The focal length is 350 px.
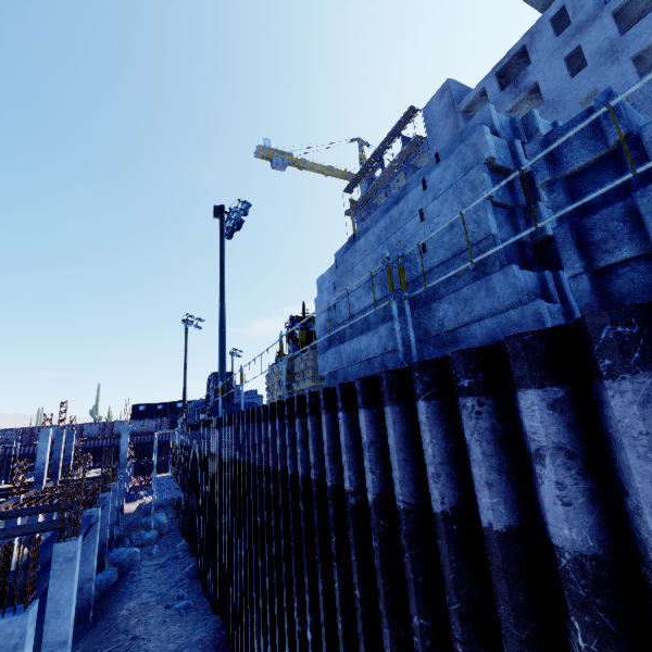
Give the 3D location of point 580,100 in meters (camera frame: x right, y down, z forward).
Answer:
(17.94, -15.91, 24.03)

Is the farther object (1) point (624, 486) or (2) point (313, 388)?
(2) point (313, 388)

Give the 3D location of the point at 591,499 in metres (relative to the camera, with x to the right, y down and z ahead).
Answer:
(1.47, 0.96, 1.94)

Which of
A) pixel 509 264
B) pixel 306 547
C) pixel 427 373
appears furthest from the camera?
pixel 306 547

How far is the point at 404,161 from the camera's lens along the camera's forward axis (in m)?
41.1

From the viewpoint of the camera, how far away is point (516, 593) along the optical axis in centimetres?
225

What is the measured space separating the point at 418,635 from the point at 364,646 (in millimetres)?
1099

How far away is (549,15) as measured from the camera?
26126 mm

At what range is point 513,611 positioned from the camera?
2240mm

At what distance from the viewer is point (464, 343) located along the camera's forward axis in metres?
3.52

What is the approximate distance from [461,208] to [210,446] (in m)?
13.0

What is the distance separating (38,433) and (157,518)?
3966cm

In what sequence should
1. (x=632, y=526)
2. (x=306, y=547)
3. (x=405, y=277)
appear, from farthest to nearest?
(x=306, y=547)
(x=405, y=277)
(x=632, y=526)

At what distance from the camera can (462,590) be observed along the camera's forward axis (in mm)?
2642

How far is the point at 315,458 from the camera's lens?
501 centimetres

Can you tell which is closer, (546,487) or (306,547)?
(546,487)

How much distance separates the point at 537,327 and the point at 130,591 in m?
19.5

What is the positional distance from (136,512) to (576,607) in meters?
36.8

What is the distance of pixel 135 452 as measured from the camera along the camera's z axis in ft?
175

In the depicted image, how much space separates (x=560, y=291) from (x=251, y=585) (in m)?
8.37

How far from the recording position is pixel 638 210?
2.11 m

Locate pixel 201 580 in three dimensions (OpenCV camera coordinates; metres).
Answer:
(-4.91, 10.05, 14.02)

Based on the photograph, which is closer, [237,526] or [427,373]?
[427,373]
